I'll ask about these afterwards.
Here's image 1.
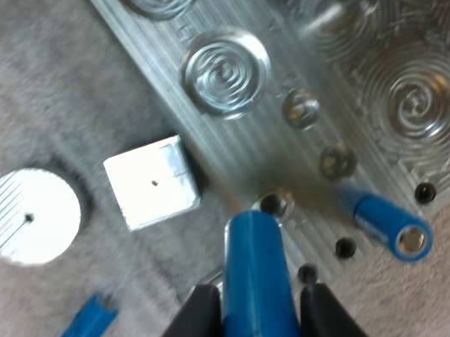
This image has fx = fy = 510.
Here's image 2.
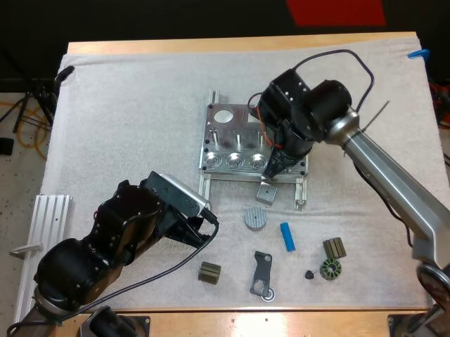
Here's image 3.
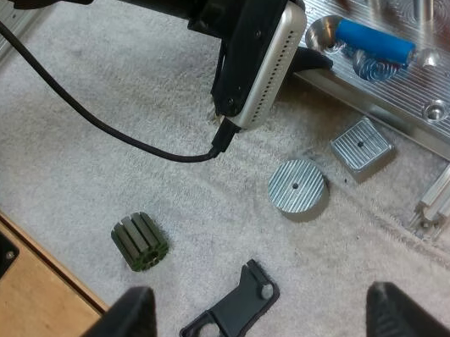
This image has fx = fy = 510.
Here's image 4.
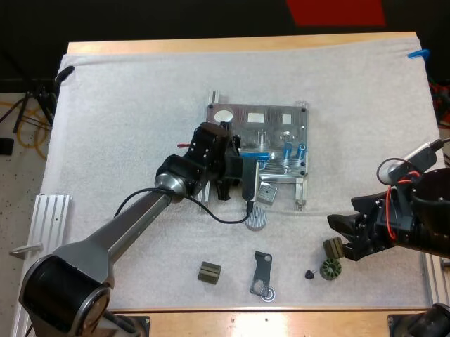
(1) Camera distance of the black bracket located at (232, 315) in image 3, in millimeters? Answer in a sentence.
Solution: I'd estimate 440mm.
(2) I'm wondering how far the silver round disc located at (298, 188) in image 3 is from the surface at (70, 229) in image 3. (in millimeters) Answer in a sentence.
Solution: My estimate is 251mm.
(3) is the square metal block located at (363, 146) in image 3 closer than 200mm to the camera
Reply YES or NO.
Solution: NO
